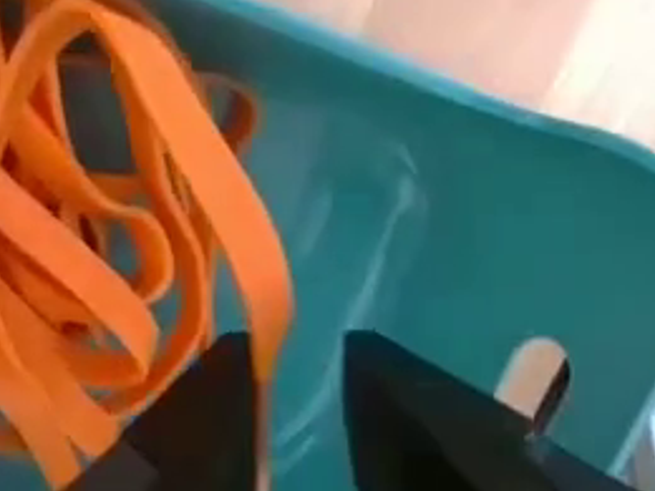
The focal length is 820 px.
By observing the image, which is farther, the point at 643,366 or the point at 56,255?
the point at 643,366

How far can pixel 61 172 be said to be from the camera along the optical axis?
0.11 metres

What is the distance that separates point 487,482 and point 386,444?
1.8 cm

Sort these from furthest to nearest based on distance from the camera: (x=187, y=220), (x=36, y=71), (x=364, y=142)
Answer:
(x=364, y=142) → (x=187, y=220) → (x=36, y=71)

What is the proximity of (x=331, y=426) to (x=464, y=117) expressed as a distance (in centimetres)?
7.6

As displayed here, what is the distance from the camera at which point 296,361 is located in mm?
171

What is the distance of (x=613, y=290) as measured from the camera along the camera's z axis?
0.13m

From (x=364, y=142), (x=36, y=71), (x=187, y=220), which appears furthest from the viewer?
(x=364, y=142)

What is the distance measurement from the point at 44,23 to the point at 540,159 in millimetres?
80

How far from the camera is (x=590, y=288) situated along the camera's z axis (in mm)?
136

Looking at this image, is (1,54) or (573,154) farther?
(573,154)

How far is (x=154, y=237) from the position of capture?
119mm

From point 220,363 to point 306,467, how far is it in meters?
0.09

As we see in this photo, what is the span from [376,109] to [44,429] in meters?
0.08

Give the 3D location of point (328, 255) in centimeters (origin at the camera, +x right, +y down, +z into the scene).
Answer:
(0.0, 0.2, 16.6)

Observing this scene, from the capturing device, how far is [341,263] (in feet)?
0.55

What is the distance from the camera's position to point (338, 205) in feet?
0.53

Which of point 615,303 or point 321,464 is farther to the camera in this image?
point 321,464

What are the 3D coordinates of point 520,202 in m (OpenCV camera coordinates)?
(0.032, -0.007, 0.144)

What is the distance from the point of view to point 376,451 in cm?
8.7

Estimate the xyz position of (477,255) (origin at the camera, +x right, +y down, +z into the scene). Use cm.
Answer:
(2.7, 0.2, 15.5)

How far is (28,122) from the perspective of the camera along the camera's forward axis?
10.3cm
